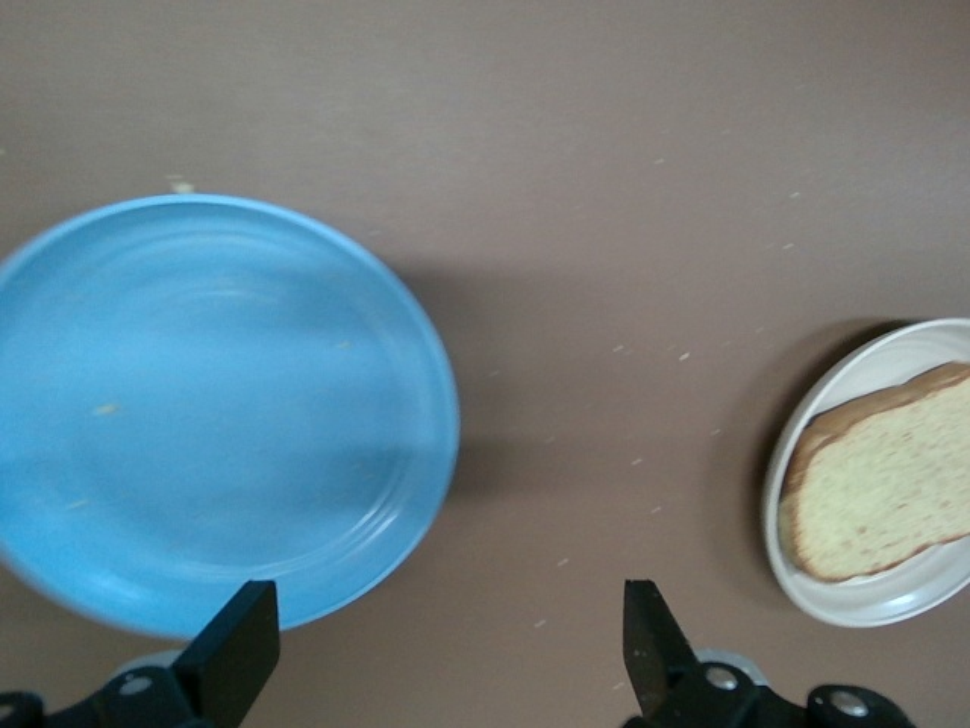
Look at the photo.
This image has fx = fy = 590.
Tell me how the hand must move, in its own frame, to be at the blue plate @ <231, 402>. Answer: 107 mm left, 39 mm up, 103 mm forward
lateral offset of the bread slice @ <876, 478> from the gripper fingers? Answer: 234 mm right
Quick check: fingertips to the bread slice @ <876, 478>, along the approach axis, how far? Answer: 174 mm
